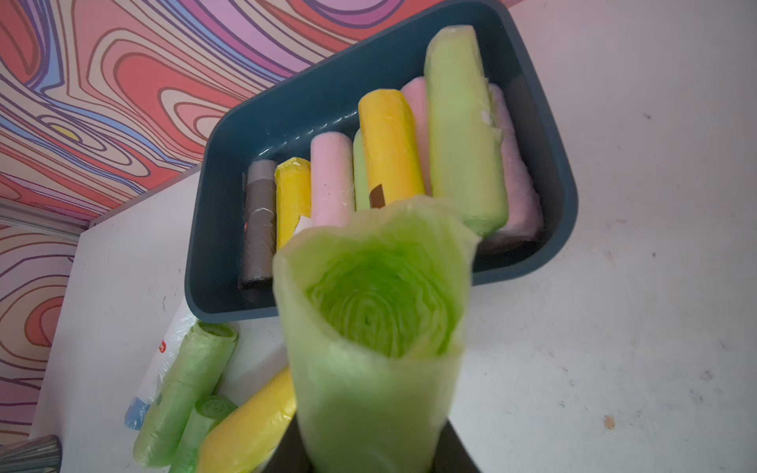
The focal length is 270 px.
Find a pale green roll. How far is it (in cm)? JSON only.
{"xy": [463, 133], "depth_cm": 18.6}
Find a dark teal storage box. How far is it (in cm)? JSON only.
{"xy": [269, 127], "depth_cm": 35.9}
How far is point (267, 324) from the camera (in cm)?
31.7
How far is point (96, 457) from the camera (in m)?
0.37
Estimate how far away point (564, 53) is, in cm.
26.6
